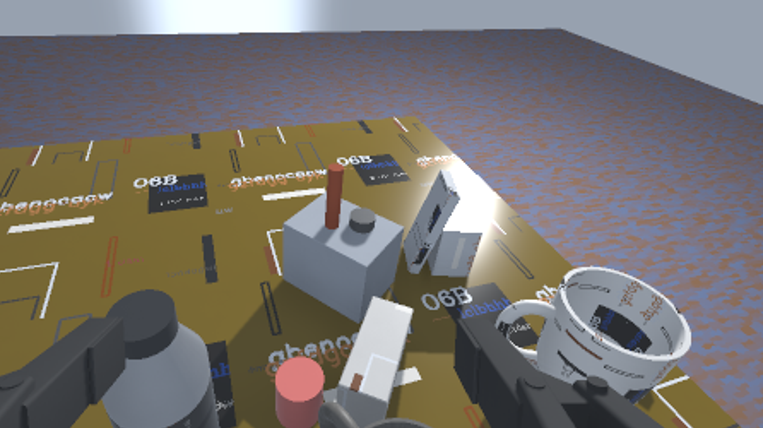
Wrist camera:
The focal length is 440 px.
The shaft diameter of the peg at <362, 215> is 2cm.
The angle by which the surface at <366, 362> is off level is 0 degrees.
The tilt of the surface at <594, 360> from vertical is 2 degrees.
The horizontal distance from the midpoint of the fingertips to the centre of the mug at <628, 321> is 23cm.
